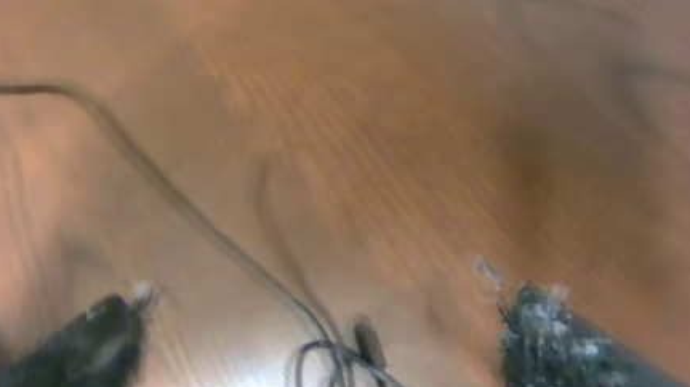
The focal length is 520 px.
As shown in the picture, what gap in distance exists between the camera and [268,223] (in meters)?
0.449

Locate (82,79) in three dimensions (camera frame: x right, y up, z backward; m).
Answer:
(-0.307, 0.133, -0.579)

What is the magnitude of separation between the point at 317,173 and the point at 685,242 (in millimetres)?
270

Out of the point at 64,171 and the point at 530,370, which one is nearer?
the point at 530,370

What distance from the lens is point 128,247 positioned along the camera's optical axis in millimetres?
481

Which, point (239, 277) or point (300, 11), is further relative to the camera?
point (300, 11)

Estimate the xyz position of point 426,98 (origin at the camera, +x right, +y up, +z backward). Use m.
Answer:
(0.069, 0.082, -0.447)

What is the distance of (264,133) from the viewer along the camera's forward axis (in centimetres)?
48.2

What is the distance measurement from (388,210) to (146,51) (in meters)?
0.343

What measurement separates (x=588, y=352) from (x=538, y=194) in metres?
0.341

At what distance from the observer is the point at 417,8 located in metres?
0.482

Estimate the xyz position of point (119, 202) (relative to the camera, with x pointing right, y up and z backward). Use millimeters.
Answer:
(-223, -9, -502)

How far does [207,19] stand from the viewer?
55.5 centimetres

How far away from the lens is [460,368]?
371mm

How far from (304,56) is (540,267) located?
0.929ft

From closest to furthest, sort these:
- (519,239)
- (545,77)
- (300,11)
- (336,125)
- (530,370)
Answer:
(530,370) → (519,239) → (545,77) → (336,125) → (300,11)

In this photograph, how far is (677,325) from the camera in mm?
345

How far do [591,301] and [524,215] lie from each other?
0.072 metres

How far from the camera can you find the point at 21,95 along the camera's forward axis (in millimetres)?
601

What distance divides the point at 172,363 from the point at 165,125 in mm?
232

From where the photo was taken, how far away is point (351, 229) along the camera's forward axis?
1.399 ft

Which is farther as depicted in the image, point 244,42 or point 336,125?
point 244,42

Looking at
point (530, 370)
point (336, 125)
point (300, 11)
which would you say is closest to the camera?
point (530, 370)
